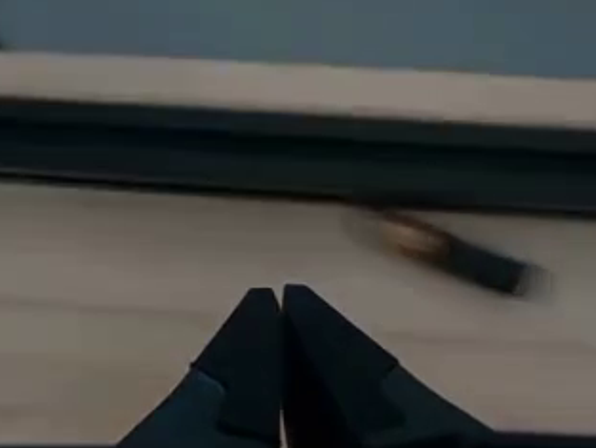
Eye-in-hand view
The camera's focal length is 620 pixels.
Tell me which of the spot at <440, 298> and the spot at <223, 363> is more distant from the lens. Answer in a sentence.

Checking the spot at <440, 298> against the spot at <223, 363>, the farther from the camera turns out to be the spot at <440, 298>.

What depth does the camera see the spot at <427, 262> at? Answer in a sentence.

From the lens, the spot at <427, 262> is about 0.182 m away.

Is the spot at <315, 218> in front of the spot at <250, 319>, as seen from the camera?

no

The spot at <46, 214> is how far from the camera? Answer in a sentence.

The z-distance from the camera to the spot at <46, 214> is 0.181 m.

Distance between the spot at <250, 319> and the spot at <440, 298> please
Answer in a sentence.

Measured in 3D, the distance from the spot at <250, 319> to the spot at <440, 298> is 0.101 m.

